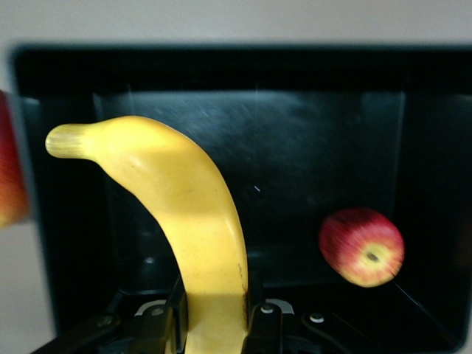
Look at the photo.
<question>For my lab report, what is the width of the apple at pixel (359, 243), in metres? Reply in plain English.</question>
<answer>Edge to edge, the apple at pixel (359, 243) spans 0.08 metres.</answer>
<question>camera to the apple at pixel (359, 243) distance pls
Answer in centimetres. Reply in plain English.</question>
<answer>The depth of the apple at pixel (359, 243) is 24 centimetres.</answer>
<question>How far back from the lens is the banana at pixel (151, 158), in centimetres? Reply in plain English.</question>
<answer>The banana at pixel (151, 158) is at a depth of 12 centimetres.</answer>
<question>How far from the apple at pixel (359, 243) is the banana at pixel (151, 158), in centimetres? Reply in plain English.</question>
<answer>The estimated distance from the apple at pixel (359, 243) to the banana at pixel (151, 158) is 20 centimetres.</answer>
